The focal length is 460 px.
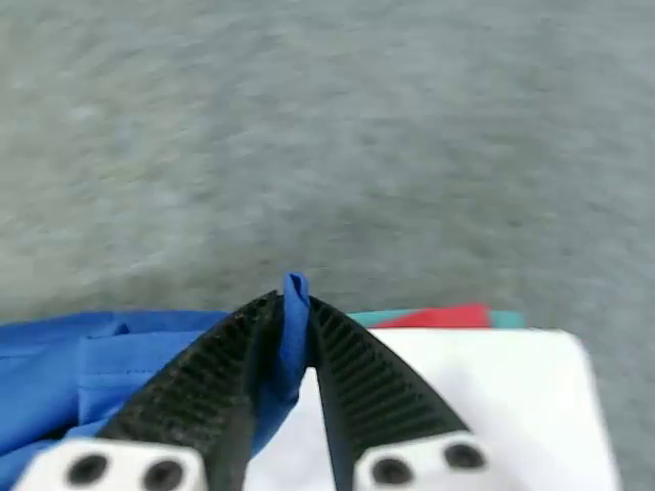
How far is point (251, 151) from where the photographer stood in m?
0.285

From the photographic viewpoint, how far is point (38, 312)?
25.4 centimetres

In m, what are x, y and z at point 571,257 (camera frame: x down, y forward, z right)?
(0.011, 0.301, 0.161)

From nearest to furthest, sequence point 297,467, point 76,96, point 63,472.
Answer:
point 63,472 < point 297,467 < point 76,96

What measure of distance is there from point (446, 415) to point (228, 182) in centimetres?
21.9

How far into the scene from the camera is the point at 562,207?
306mm

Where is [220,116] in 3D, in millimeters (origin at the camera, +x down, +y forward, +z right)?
(-76, 286, -62)

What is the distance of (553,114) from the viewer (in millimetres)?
317

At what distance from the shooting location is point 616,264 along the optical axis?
30.4 centimetres

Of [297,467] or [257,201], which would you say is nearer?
[297,467]

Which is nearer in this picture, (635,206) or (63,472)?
(63,472)

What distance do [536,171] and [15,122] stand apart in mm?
322

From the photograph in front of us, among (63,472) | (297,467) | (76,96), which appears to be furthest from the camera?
(76,96)

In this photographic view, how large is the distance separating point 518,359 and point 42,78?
1.010ft

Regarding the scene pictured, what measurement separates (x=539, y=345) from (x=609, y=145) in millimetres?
170

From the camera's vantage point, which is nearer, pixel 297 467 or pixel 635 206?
pixel 297 467

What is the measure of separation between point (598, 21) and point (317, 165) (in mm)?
234

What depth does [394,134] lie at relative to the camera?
0.300 m

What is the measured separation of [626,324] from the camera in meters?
0.298

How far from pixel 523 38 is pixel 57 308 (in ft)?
1.123

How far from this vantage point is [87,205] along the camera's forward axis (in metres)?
0.268

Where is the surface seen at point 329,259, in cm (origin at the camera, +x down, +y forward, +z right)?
(1.2, 28.0, 0.4)

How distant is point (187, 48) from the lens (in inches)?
11.44
